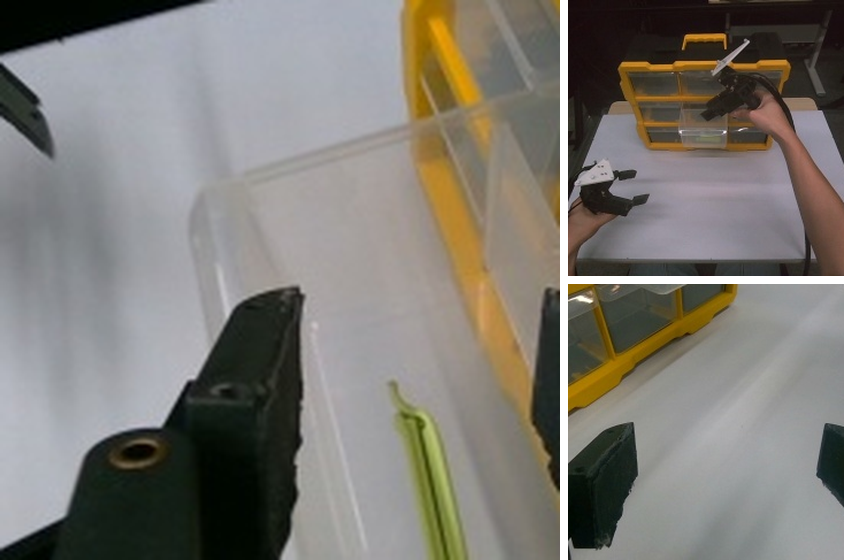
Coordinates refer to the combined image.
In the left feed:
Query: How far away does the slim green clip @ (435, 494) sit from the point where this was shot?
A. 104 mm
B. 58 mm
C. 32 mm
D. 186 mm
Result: D
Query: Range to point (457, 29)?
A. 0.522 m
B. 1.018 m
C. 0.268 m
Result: C
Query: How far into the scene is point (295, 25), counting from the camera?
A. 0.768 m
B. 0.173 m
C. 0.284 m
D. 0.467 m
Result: D
